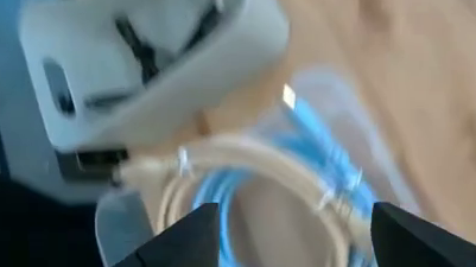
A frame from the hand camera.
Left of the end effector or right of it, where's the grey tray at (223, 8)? Left
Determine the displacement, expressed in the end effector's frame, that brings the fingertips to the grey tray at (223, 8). 4.5 centimetres left, 5.4 centimetres up, 24.5 centimetres forward
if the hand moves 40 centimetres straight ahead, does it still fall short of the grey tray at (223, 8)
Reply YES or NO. NO
